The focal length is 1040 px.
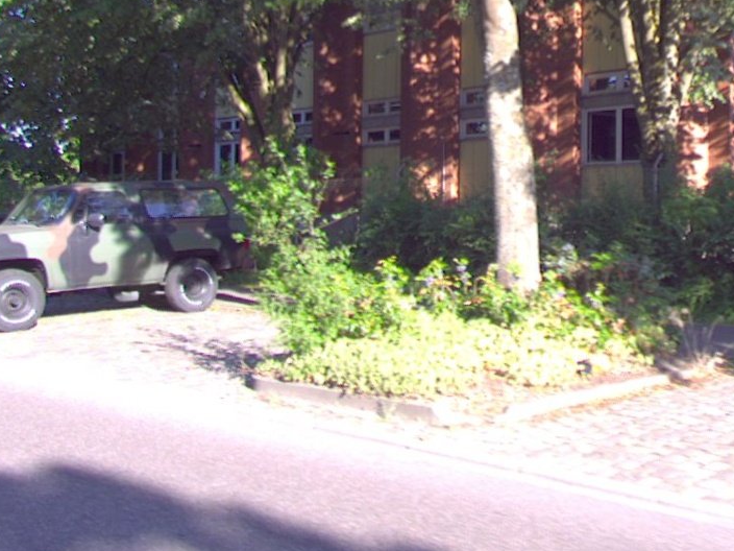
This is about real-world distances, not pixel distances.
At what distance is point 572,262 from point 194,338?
5.43 m

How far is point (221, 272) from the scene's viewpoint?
53.8 feet

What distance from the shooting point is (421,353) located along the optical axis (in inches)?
337

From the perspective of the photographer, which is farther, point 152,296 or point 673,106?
point 673,106

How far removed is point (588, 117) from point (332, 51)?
10945 millimetres

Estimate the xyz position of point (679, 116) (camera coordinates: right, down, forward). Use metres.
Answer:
(5.68, -2.81, 18.27)

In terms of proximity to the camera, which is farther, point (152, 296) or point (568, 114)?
point (568, 114)

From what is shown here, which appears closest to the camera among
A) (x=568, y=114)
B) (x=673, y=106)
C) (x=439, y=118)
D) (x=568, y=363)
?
(x=568, y=363)

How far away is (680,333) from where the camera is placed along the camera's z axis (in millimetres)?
10063

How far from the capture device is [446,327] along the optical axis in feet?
30.8

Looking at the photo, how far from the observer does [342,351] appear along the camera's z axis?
8.94m

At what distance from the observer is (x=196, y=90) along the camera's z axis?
33.8 metres

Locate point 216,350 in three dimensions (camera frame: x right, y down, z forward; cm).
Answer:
(-170, 82, 1248)

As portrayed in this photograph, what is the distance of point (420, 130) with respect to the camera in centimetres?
3081

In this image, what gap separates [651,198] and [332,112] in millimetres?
20714

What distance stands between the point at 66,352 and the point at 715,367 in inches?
290

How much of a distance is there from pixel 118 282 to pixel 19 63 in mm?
14116

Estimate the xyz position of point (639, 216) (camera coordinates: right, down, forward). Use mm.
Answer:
(3906, -806, 14487)

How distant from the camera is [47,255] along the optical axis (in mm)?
14570

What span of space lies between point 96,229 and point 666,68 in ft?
33.2

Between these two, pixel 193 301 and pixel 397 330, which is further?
pixel 193 301

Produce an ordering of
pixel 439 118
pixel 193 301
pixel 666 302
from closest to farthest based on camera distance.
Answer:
pixel 666 302 → pixel 193 301 → pixel 439 118

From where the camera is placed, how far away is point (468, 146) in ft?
98.9
